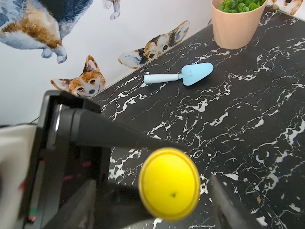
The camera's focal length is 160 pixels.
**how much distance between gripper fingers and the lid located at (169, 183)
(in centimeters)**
1.4 cm

